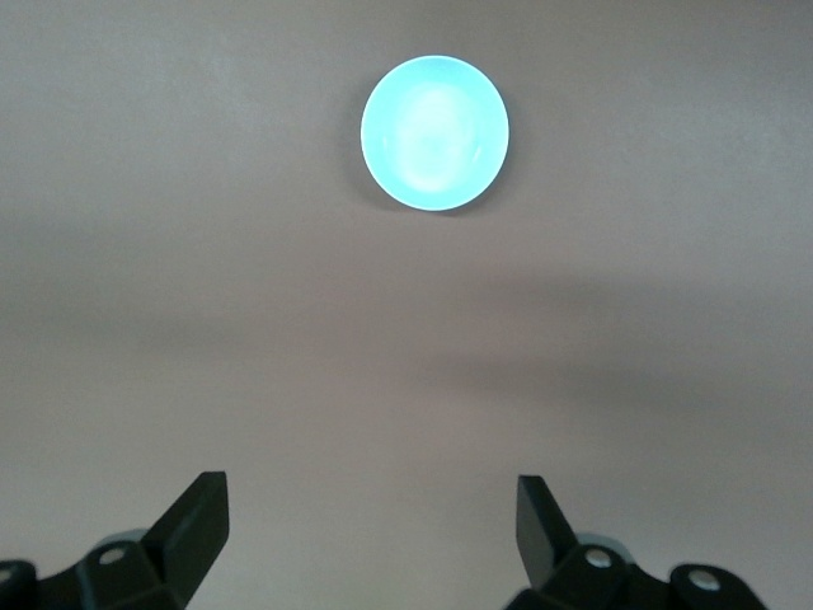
Side of the light blue bowl @ (436, 117) with respect to the end effector: left or right?
Answer:
Right
find the forward offset of the light blue bowl @ (436, 117) from the fingertips along the gripper's axis
Answer in inches.
Answer:
About 11.5 inches
